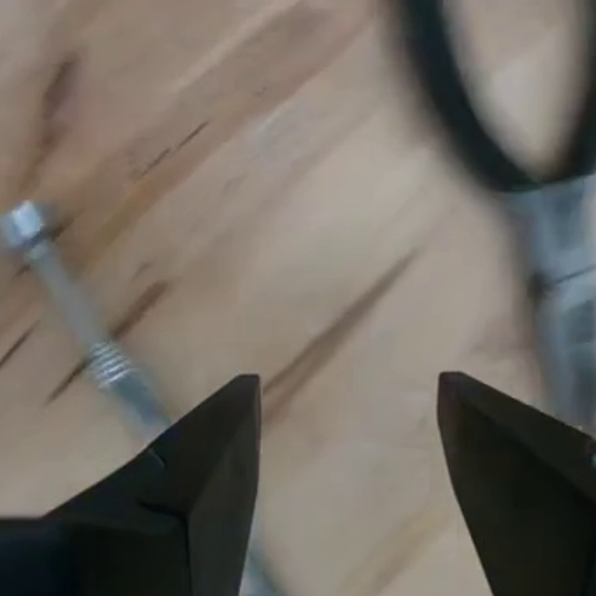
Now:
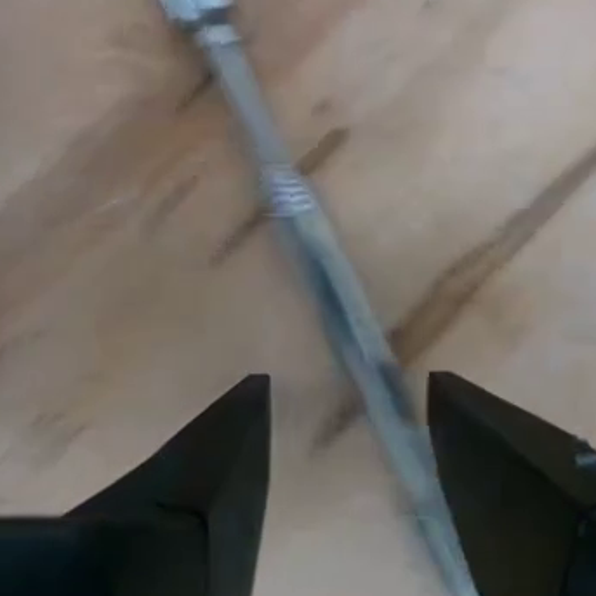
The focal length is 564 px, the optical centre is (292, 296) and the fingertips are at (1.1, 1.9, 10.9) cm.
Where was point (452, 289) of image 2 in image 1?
[264, 405]
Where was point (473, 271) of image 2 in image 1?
[280, 390]
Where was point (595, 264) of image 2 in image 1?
[384, 376]
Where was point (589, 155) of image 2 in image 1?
[369, 292]
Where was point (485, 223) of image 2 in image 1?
[289, 348]
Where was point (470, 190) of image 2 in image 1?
[272, 324]
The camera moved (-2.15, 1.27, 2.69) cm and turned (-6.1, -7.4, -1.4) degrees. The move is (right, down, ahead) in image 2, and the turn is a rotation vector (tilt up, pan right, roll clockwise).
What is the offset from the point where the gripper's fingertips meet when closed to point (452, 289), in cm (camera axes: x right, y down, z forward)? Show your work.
Same point in image 1: (264, 405)
Lens distortion: small
Without the rotation = (264, 405) rotated by (6.1, 7.4, 1.4) degrees = (335, 344)
Parallax in x = 335 − 452 = -117 px
Pixels from centre = 335 − 292 = 43 px
Depth = (focal length × move right − pixels from centre × move ahead) / parallax = (564 × (-2.15) − 43 × 2.69) / (-117) = (-1212.6 − 115.67) / (-117) = -1328.27 / (-117) = 11.4 cm
Right of the camera = (x − centre x) × depth / focal length = (452 − 292) × 11.4 / 564 = 3.2 cm
Down from the camera = (y − centre y) × depth / focal length = (289 − 296) × 11.4 / 564 = -0.1 cm
From the fingertips = (right, down, depth) − fingertips = (3.2, -0.1, 11.4) − (1.1, 1.9, 10.9) = (2.1, -2.0, 0.5) cm
Would the fingertips close on that exact spot? maybe
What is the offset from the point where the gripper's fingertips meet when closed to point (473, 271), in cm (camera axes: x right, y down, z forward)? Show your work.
Same point in image 1: (280, 390)
Lens distortion: small
Without the rotation = (280, 390) rotated by (6.1, 7.4, 1.4) degrees = (351, 330)
Parallax in x = 351 − 473 = -122 px
Pixels from centre = 351 − 292 = 59 px
Depth = (focal length × move right − pixels from centre × move ahead) / parallax = (564 × (-2.15) − 59 × 2.69) / (-122) = (-1212.6 − 158.71) / (-122) = -1371.31 / (-122) = 11.2 cm
Right of the camera = (x − centre x) × depth / focal length = (473 − 292) × 11.2 / 564 = 3.6 cm
Down from the camera = (y − centre y) × depth / focal length = (271 − 296) × 11.2 / 564 = -0.5 cm
From the fingertips = (right, down, depth) − fingertips = (3.6, -0.5, 11.2) − (1.1, 1.9, 10.9) = (2.5, -2.4, 0.3) cm
Would the fingertips close on that exact spot? no
